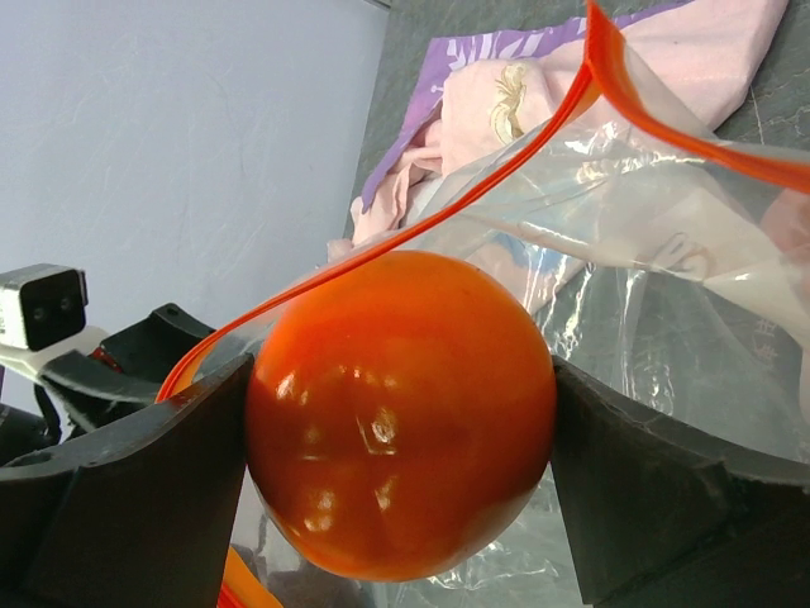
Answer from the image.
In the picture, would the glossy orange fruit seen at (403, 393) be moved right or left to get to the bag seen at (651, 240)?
right
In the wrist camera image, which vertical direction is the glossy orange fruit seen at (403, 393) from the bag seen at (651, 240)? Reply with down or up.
down
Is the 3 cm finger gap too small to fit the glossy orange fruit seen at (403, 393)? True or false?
true
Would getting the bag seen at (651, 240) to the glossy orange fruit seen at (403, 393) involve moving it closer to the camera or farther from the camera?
closer
